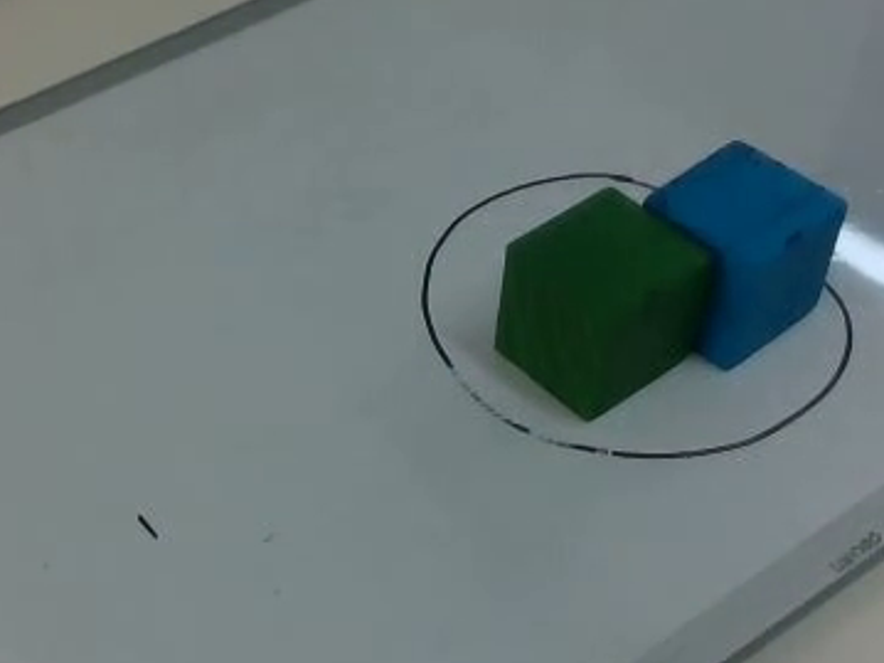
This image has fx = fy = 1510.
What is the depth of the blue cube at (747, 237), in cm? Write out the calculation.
Real size ≈ 6.7 cm
Endpoints: (697, 162), (800, 318)
Size in the image = √((800 - 697)² + (318 - 162)²) = 187 px
Distance = focal length × real size / size in the image = 1510 × 6.7 / 187 = 54.1 cm
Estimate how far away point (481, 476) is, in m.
0.512
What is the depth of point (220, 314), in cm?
57.1
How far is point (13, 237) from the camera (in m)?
0.605
